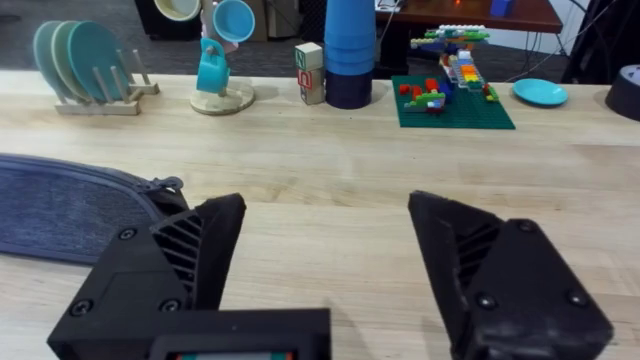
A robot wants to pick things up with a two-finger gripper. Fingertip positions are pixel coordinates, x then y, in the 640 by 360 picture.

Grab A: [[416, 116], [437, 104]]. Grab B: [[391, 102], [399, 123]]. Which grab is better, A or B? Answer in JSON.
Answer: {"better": "A", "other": "misses"}

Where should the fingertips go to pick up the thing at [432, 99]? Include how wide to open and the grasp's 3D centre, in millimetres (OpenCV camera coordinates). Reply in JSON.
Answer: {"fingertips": [[399, 109], [446, 112]], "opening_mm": 68, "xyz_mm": [145, -94, 537]}

